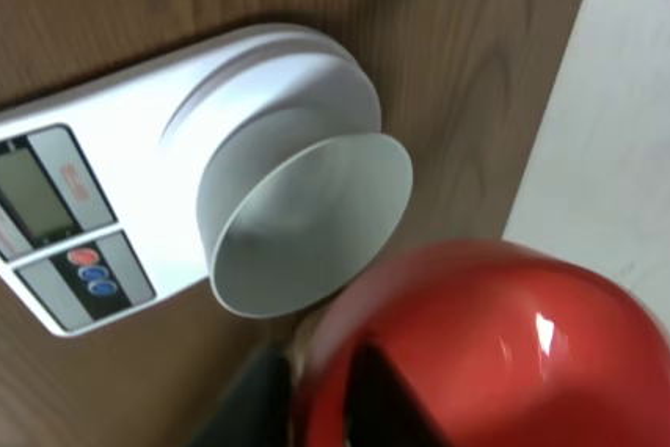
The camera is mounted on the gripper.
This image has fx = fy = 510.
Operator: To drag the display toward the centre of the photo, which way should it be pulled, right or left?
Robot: Right
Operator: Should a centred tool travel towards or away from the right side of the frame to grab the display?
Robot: Away from
